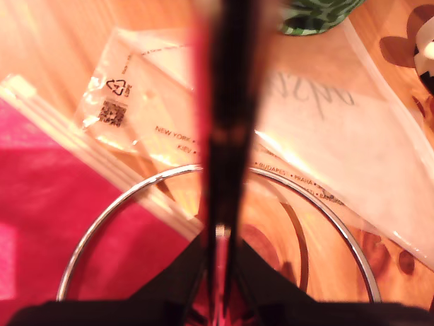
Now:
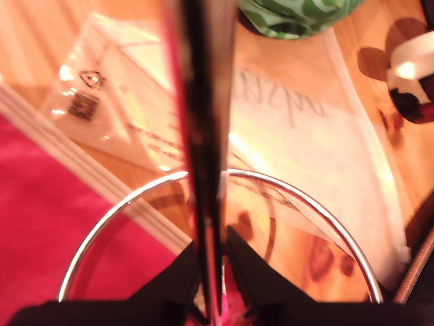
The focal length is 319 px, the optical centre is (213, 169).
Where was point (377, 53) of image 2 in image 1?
[400, 41]
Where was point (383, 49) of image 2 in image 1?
[405, 36]
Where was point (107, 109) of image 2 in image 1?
[135, 115]
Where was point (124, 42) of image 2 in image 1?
[146, 49]
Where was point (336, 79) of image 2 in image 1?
[362, 69]
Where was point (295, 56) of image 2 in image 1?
[316, 50]
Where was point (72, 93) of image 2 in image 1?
[101, 101]
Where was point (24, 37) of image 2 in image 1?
[53, 54]
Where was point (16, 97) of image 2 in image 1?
[49, 109]
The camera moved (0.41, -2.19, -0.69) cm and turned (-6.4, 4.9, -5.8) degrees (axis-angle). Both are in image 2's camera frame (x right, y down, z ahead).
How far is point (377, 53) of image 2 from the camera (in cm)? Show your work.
In image 1: (400, 41)
Lens distortion: small
Corrected for the turn = (400, 41) rotated by (6.4, -4.9, 5.8) degrees = (386, 24)
Parallax in y = 24 - 53 = -29 px
Pixels from centre = 24 - 169 = -145 px
Depth = (focal length * move down - pixels from centre * move ahead) / parallax = (319 * (-2.19) - (-145) * (-0.69)) / (-29) = (-698.61 - 100.05) / (-29) = -798.66 / (-29) = 27.5 cm
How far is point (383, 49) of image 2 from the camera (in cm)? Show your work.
In image 1: (405, 36)
Lens distortion: small
Corrected for the turn = (405, 36) rotated by (6.4, -4.9, 5.8) degrees = (392, 19)
Parallax in y = 19 - 49 = -30 px
Pixels from centre = 19 - 169 = -150 px
Depth = (focal length * move down - pixels from centre * move ahead) / parallax = (319 * (-2.19) - (-150) * (-0.69)) / (-30) = (-698.61 - 103.5) / (-30) = -802.11 / (-30) = 26.7 cm
